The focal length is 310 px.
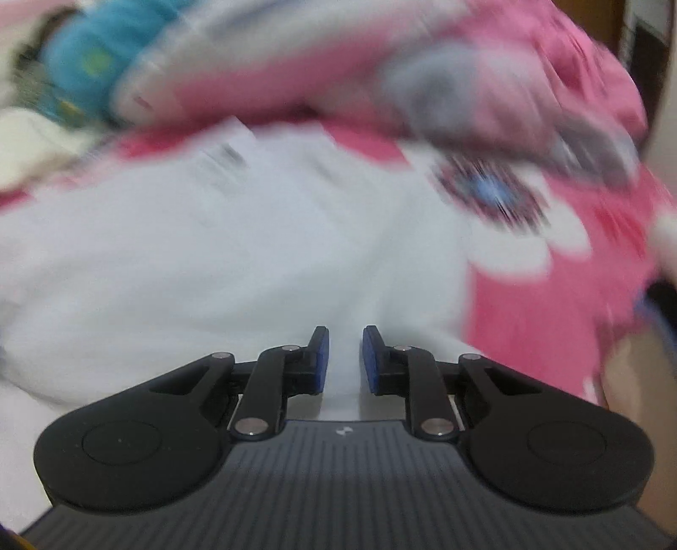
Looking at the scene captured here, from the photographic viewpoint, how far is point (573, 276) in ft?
0.725

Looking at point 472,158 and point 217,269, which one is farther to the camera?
point 472,158

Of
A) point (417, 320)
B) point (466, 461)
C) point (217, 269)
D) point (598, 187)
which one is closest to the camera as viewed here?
point (466, 461)

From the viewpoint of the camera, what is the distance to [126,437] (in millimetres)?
47

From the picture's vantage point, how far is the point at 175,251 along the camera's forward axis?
202mm

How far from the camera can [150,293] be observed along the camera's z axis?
17.0 centimetres

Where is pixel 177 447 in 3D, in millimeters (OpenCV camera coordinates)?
(-33, 37, 48)

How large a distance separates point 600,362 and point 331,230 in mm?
218

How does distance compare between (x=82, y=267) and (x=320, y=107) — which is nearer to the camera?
(x=82, y=267)

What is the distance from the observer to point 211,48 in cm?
29.9

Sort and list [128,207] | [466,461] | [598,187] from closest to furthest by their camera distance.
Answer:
[466,461]
[128,207]
[598,187]

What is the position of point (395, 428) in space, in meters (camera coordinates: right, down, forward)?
(0.011, 0.035, 0.060)

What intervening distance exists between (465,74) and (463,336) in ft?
1.030

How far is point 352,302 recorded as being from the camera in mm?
165

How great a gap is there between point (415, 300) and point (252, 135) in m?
0.321

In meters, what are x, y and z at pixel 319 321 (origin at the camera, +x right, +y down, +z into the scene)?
(-0.012, 0.029, 0.154)

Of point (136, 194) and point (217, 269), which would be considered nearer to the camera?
point (217, 269)

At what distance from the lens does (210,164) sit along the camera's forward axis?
307 mm

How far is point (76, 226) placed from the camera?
0.721 ft

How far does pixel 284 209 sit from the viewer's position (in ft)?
0.803

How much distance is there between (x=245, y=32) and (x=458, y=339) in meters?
0.400

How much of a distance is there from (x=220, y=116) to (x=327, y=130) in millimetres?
165

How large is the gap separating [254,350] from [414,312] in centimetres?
8.5
